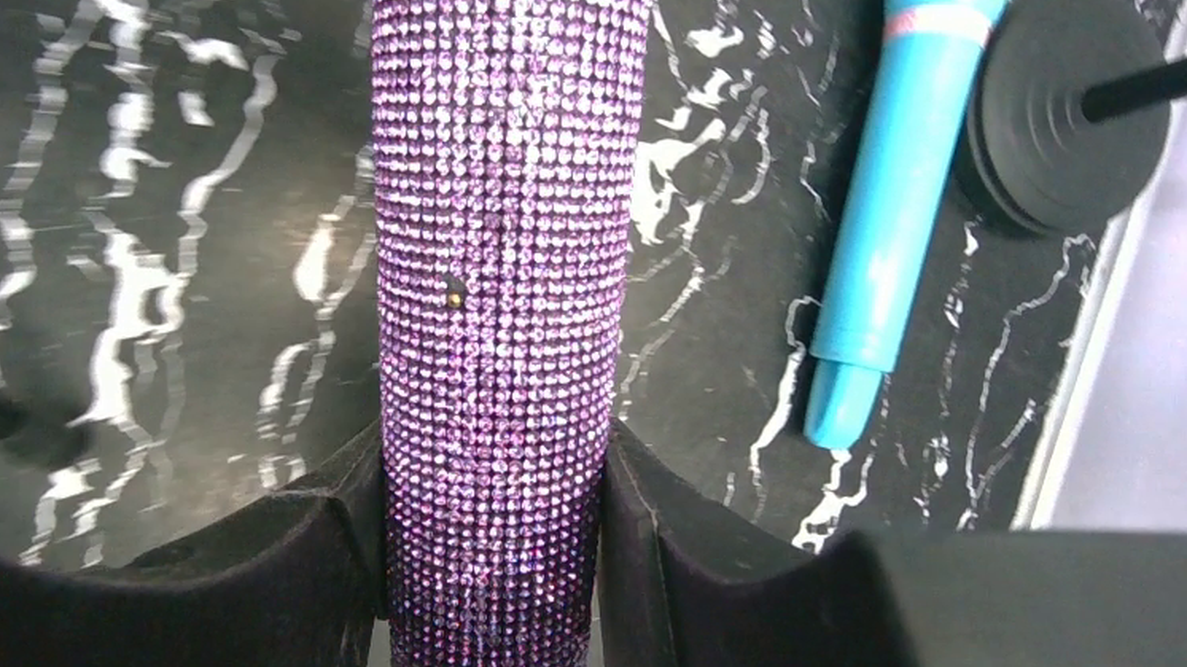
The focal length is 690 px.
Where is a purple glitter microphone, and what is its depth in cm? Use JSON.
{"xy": [502, 247], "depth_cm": 9.2}
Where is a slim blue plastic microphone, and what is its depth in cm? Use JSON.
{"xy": [901, 167], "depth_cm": 26.8}
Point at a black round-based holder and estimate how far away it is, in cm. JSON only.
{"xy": [1066, 102], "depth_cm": 29.7}
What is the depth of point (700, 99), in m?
0.277
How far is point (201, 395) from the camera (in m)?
0.239
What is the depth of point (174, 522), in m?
0.240
